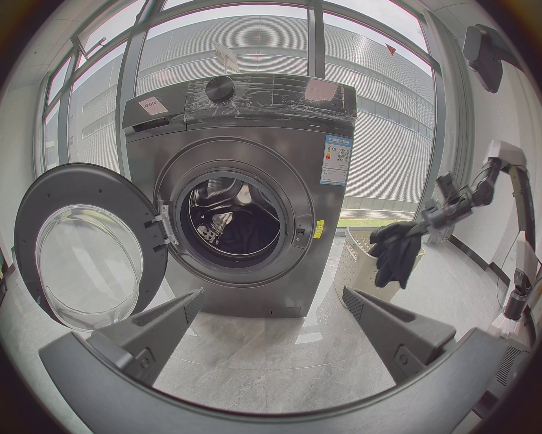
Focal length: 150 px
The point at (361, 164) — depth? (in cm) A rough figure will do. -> Estimated at 106 centimeters.
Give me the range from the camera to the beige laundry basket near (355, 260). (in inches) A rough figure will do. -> 22 inches, roughly.
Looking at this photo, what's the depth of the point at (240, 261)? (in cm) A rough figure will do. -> Approximately 48 centimeters.
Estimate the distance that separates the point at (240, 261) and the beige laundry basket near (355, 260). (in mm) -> Around 462 millimeters.
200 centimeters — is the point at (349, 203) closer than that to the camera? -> yep
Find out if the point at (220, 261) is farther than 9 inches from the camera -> yep
